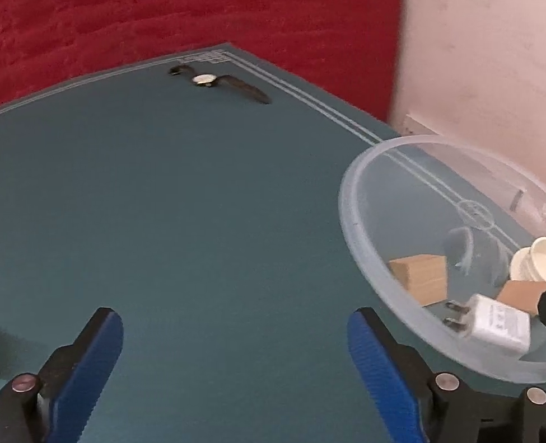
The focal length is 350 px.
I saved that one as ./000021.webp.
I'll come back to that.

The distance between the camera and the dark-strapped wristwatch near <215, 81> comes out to 42.0 cm.
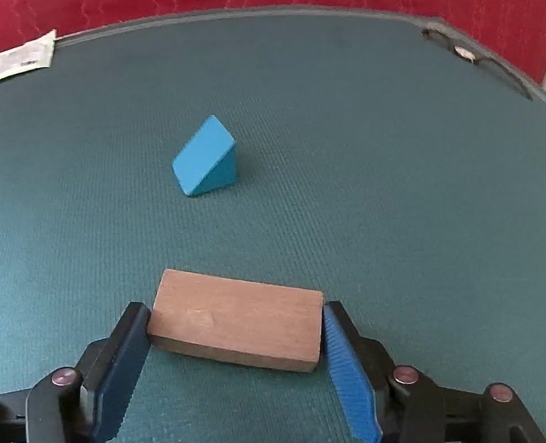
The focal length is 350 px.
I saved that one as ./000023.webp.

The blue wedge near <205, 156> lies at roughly 17.2 cm from the camera.
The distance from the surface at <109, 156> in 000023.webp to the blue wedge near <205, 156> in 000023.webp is 6.9 cm.
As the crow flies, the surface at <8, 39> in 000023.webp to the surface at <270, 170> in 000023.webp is 44.3 cm.
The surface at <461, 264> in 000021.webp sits 21.7 cm from the camera.
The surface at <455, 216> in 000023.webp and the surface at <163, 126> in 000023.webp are 19.1 cm apart.
